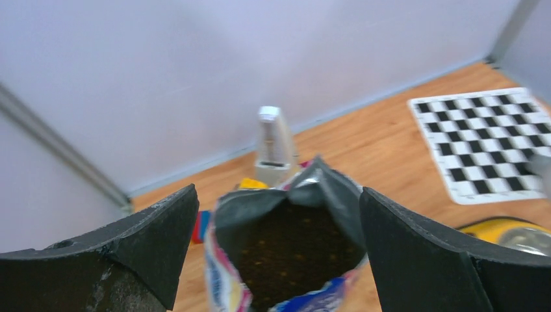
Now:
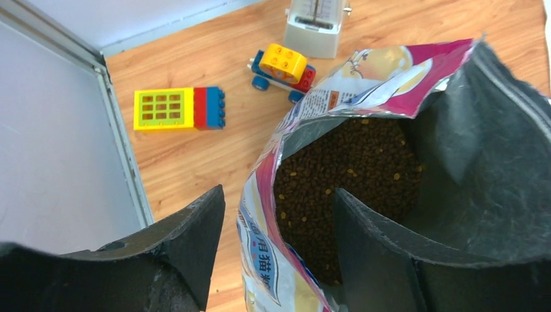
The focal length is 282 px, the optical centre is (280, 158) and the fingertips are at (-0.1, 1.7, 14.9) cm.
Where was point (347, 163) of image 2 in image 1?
[296, 249]
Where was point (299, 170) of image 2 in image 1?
[263, 259]
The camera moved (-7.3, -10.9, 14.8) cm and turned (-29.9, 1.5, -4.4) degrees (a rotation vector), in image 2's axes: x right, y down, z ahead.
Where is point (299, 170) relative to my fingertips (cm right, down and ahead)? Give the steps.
Match in image 1: (263, 259)
Lens distortion: small
Corrected for the turn = (263, 259) rotated by (29.9, -1.5, 4.4) degrees = (255, 106)
Disparity in y = 106 - 170 = -64 px
Pixels from centre = 106 - 158 = -52 px
Depth = (focal length * move down - pixels from centre * move ahead) / disparity = (282 * (-10.9) - (-52) * 14.8) / (-64) = (-3073.8 - (-769.6)) / (-64) = -2304.2 / (-64) = 36.0 cm
Right of the camera = (x - centre x) * depth / focal length = (299 - 280) * 36.0 / 282 = 2.4 cm
Down from the camera = (y - centre y) * depth / focal length = (170 - 158) * 36.0 / 282 = 1.5 cm
Offset = (right, down, depth) - fingertips = (2.4, 1.5, 36.0) - (-0.1, 1.7, 14.9) = (2.5, -0.2, 21.1) cm
Would closing now pinch that exact spot? no
